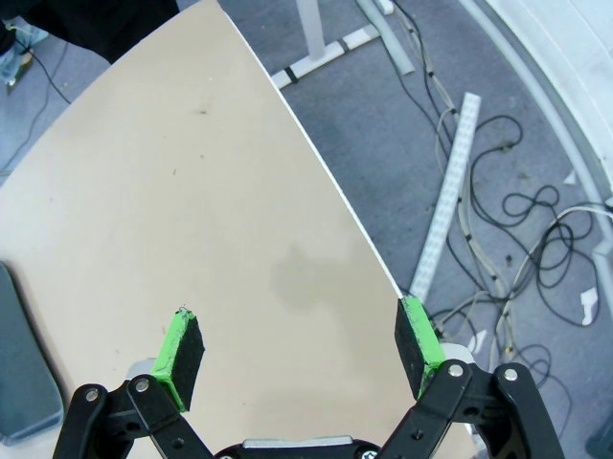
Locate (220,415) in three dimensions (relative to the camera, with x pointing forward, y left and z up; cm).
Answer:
(30.6, 9.0, -17.8)

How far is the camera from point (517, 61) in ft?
3.154

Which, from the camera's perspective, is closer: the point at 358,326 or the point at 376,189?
the point at 358,326

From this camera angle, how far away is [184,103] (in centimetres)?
34.4

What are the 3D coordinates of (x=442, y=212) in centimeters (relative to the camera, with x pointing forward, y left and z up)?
(97.6, -38.6, 7.0)

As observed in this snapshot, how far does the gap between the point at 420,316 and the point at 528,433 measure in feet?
0.198

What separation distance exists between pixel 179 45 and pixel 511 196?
982 mm

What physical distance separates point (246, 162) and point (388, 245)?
734 mm

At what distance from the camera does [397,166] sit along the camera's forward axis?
3.289 ft

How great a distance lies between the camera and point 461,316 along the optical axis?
0.949 m

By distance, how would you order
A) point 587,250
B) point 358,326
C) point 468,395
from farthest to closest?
1. point 587,250
2. point 358,326
3. point 468,395

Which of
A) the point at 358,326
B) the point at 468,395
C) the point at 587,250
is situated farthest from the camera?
the point at 587,250

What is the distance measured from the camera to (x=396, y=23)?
1030mm

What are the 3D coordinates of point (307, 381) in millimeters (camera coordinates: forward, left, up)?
(299, 3, -132)

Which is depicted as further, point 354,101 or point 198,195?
point 354,101

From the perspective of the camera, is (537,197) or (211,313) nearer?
(211,313)

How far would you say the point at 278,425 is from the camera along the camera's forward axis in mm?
297

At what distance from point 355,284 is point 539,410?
23.5cm

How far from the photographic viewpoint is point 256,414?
0.301m

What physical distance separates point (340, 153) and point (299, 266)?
775 mm

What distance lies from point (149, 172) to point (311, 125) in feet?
2.541

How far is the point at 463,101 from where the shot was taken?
98.4 cm

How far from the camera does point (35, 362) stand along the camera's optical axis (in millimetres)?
358
